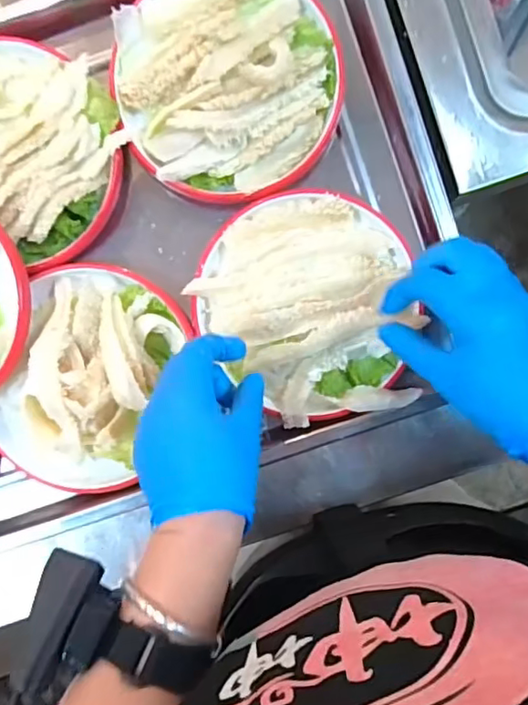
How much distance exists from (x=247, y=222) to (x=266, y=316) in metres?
0.07

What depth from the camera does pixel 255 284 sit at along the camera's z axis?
444 millimetres

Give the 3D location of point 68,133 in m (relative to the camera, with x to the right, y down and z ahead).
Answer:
(-0.145, -0.162, 0.436)

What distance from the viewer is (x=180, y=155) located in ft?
1.46

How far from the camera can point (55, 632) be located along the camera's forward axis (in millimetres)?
301

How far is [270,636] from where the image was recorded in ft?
0.90

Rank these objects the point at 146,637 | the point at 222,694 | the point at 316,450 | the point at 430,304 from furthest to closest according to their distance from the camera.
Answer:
the point at 316,450 → the point at 430,304 → the point at 146,637 → the point at 222,694

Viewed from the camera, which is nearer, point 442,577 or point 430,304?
point 442,577

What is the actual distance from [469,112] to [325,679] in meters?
0.43

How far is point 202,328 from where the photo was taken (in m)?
0.45

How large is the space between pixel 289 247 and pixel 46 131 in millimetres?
201

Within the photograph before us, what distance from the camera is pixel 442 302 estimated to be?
14.39 inches

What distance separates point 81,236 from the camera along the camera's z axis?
1.465 feet

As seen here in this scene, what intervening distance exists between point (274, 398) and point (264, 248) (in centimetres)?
11.5

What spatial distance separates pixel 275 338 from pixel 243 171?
0.13 meters

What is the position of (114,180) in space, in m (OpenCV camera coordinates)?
(-0.115, -0.132, 0.451)

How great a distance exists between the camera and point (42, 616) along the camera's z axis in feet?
1.01

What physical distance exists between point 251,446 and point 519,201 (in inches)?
40.61

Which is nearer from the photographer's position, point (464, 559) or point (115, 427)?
point (464, 559)

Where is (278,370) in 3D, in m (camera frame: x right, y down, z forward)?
(0.011, 0.014, 0.448)

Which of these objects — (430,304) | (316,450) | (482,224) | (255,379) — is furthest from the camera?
(482,224)

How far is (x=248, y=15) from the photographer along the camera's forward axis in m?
0.45
